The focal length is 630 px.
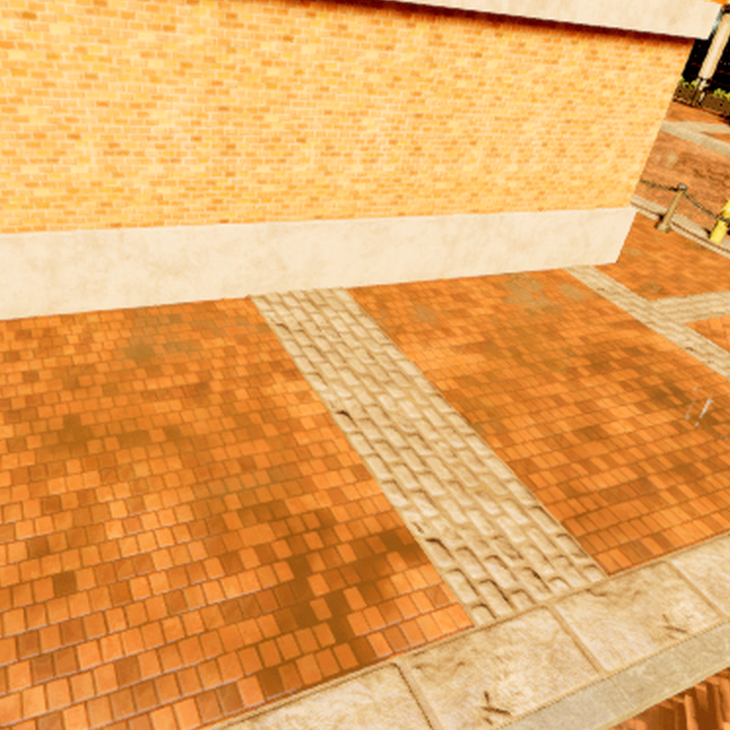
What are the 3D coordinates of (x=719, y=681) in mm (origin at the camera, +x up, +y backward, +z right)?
(-2261, -4233, 2514)

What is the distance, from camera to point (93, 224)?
6683 millimetres

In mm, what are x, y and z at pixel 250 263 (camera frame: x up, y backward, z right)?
(1140, -7609, -1359)

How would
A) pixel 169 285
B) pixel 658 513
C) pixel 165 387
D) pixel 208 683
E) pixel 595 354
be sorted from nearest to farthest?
1. pixel 208 683
2. pixel 658 513
3. pixel 165 387
4. pixel 169 285
5. pixel 595 354

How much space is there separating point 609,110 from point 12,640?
9130 mm

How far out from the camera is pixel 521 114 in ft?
27.4

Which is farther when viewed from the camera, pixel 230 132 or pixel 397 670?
pixel 230 132

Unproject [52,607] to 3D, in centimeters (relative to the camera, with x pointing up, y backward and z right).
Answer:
(-158, -388, -203)

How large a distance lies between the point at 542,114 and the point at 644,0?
163cm

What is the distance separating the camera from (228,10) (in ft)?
20.6

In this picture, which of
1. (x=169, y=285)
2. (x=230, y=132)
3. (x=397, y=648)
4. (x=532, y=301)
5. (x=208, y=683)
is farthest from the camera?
(x=532, y=301)

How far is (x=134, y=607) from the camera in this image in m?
3.96

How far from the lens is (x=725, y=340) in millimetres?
8687

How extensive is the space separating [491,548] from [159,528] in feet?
8.38

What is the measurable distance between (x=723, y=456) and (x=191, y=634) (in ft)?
17.9

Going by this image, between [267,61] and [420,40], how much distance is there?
5.75 ft

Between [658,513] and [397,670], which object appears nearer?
[397,670]

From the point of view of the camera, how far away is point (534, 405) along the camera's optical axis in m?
6.69

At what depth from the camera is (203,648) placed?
149 inches

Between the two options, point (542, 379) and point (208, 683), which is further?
point (542, 379)

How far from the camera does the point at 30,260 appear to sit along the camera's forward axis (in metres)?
6.48

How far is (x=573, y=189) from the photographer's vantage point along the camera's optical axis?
31.0 ft

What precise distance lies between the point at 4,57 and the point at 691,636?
721cm
